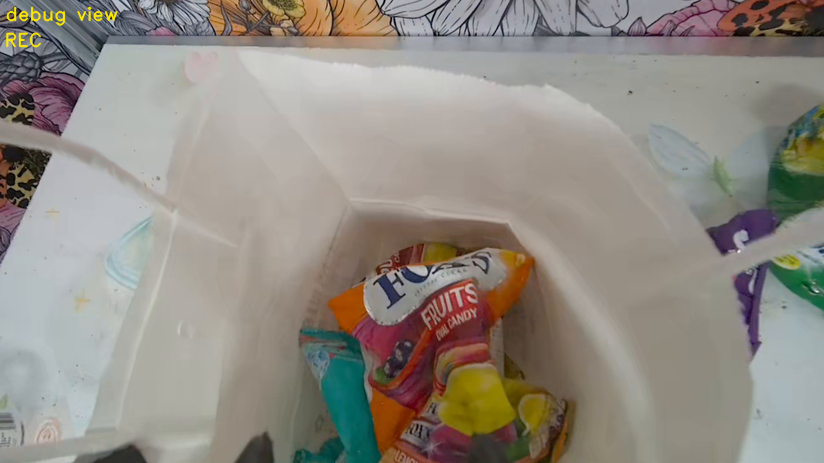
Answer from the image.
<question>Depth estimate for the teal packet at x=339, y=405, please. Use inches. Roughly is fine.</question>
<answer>Approximately 10 inches.</answer>
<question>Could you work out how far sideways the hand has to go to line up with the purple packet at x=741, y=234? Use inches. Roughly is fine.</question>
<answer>Right by 10 inches.</answer>
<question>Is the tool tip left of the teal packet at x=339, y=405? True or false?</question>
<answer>False.</answer>
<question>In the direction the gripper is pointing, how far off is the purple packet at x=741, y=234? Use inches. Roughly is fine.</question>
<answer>Approximately 8 inches.</answer>
